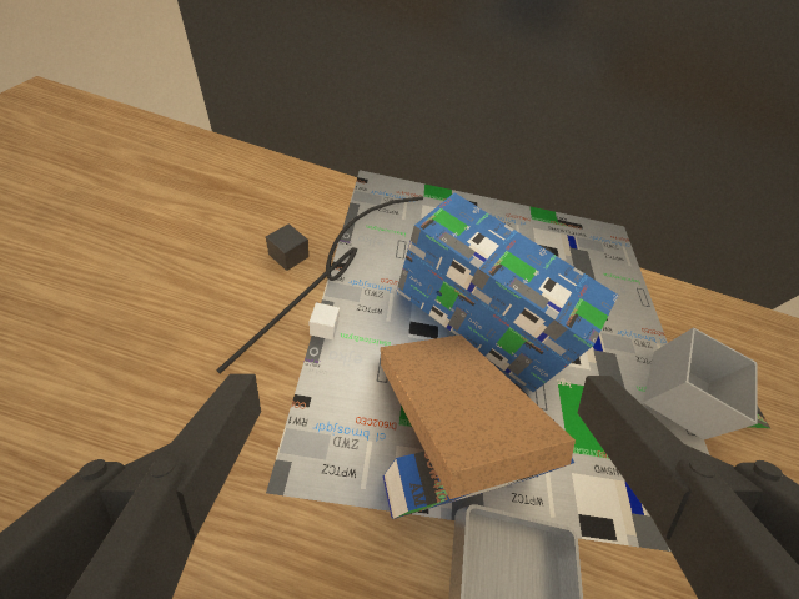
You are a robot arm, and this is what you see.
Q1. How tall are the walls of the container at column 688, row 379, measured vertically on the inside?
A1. 56 millimeters

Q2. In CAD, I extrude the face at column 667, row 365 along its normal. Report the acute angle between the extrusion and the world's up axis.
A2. 90°

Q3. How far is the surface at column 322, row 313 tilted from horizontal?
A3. 0°

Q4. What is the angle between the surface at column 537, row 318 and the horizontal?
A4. 90°

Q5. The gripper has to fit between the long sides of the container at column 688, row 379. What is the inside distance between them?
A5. 63 millimeters

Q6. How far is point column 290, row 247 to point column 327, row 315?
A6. 92 millimeters

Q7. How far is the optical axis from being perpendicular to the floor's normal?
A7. 54°

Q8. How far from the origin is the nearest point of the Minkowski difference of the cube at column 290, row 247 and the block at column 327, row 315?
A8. 69 millimeters

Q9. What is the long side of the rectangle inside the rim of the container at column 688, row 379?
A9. 74 millimeters

